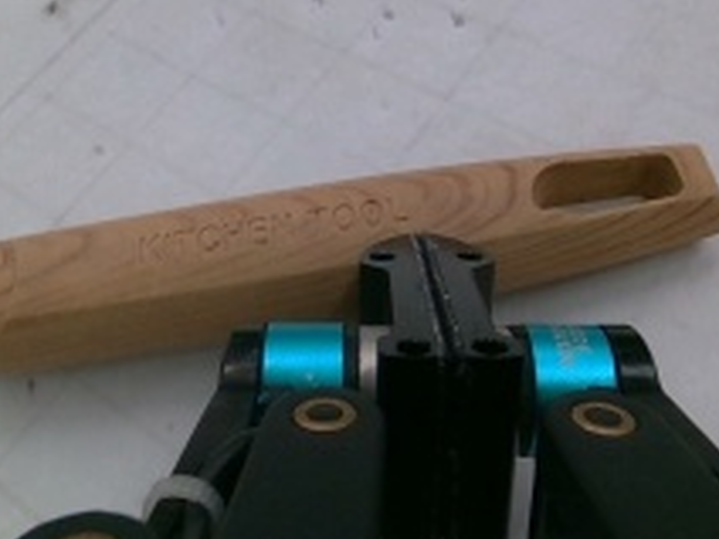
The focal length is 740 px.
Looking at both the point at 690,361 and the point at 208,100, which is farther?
the point at 208,100

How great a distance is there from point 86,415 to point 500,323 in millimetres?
66

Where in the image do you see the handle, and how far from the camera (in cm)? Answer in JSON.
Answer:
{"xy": [310, 255], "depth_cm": 9.5}

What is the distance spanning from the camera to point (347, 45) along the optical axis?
14.7cm

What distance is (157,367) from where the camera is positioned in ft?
0.39

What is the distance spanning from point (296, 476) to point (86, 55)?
124 millimetres

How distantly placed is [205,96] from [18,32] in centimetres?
5.0

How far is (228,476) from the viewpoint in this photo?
68 millimetres

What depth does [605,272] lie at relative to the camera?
107 mm

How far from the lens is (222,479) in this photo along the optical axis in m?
0.07

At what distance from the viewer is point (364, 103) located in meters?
0.14

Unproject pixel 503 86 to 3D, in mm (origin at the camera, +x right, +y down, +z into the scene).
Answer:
(27, -34, 139)

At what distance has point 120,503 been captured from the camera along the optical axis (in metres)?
0.11

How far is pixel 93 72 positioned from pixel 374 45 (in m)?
0.06

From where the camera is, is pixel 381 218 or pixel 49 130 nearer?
pixel 381 218

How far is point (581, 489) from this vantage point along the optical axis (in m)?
0.06

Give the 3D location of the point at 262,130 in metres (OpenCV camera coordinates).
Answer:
(-0.018, -0.026, 0.139)

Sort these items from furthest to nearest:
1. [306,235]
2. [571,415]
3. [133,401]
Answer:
[133,401]
[306,235]
[571,415]
